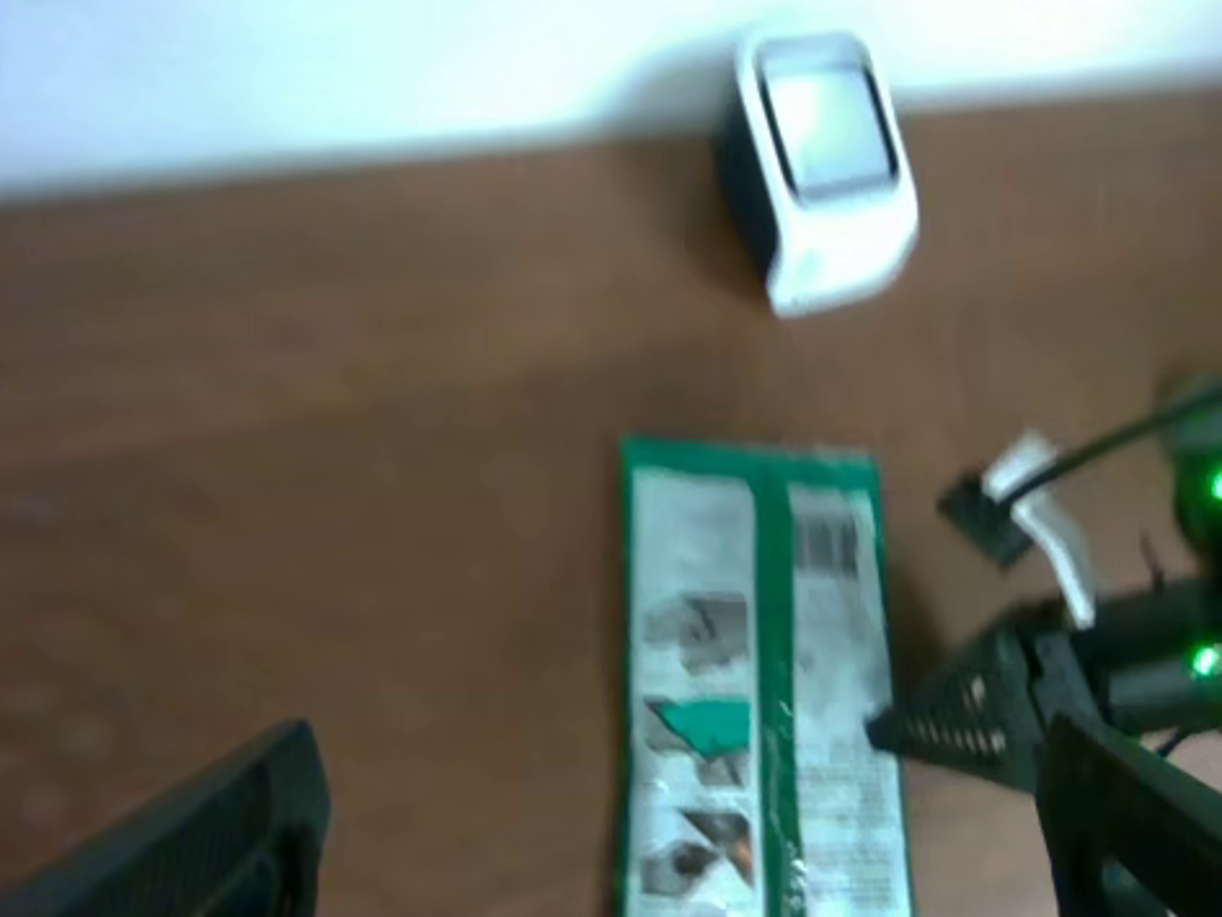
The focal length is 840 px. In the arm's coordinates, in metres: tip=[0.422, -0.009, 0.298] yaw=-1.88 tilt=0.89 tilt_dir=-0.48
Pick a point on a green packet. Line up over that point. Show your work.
Green packet: at (763, 840)
Where the gripper would land: (547, 815)
Offset right in the picture ~ 0.097 m
Offset up in the picture ~ -0.011 m
Picture right, in the arm's axes = (cos(yaw), sin(yaw)) = (cos(-1.88), sin(-1.88)) = (-0.304, -0.953)
Picture up, in the arm's axes = (-sin(yaw), cos(yaw)) = (0.953, -0.304)
Move = offset right * picture right + offset up * picture up = 0.097 * (-0.304, -0.953) + (-0.011) * (0.953, -0.304) = (-0.040, -0.089) m
Target = tip + move = (0.422, -0.009) + (-0.040, -0.089) = (0.382, -0.098) m
Distance to move = sqrt((-0.040)**2 + (-0.089)**2) = 0.098 m
Lined up already (within 0.02 m)? 0.098 >= 0.02, so no
